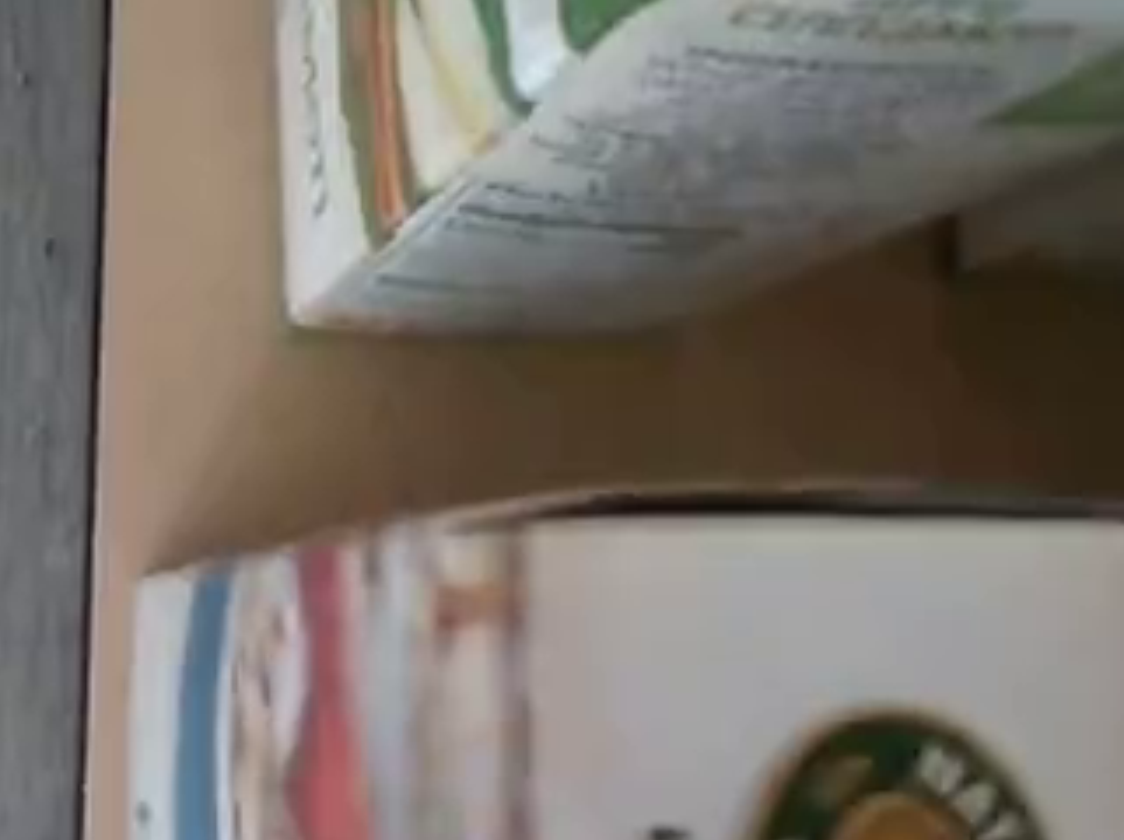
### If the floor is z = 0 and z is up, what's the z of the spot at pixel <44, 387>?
approximately 0 millimeters

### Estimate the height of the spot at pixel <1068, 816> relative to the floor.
approximately 281 millimeters

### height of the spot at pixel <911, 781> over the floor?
approximately 282 millimeters

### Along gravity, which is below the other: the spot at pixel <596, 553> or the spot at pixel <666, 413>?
the spot at pixel <666, 413>

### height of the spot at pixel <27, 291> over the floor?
approximately 0 millimeters

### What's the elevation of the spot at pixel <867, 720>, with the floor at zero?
approximately 282 millimeters

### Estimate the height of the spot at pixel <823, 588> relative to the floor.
approximately 282 millimeters

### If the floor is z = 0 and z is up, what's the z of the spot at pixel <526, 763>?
approximately 282 millimeters

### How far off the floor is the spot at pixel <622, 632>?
approximately 283 millimeters

